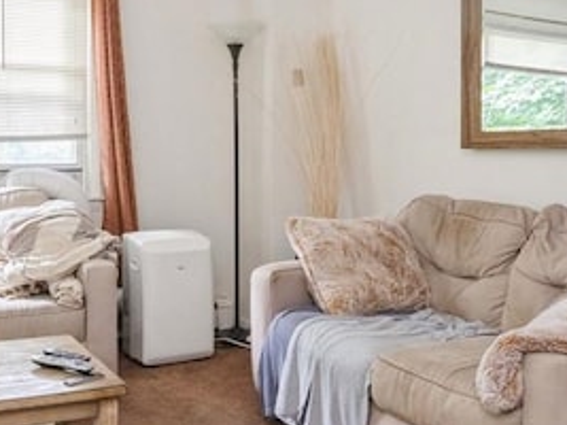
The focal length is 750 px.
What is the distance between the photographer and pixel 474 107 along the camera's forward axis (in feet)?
11.9

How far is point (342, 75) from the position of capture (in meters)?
4.38

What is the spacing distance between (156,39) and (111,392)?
275cm

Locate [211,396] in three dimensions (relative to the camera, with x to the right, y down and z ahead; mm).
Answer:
(-336, 814, 3445)

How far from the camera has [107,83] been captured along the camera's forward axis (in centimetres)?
411

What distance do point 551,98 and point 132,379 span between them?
2.26m

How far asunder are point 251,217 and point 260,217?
3.9 inches

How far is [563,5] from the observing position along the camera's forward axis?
3245 millimetres

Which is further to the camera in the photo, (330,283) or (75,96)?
(75,96)

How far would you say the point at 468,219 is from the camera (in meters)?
3.35

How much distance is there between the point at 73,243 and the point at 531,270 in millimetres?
1867

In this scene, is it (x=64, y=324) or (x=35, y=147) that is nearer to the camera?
(x=64, y=324)

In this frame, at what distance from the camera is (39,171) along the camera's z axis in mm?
3934

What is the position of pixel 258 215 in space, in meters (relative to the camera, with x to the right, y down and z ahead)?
(-0.17, 0.01, 4.62)

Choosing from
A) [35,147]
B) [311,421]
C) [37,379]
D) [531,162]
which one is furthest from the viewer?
[35,147]

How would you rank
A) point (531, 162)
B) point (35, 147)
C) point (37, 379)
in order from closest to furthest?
point (37, 379) < point (531, 162) < point (35, 147)

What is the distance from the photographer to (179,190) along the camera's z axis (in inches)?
179

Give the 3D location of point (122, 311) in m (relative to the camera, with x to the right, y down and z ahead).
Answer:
(-0.87, 0.53, 4.03)

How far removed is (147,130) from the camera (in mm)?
4385

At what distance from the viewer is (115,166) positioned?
13.6 feet

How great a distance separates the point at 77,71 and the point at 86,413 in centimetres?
256

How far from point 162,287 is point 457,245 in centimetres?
144

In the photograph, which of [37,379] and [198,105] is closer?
[37,379]
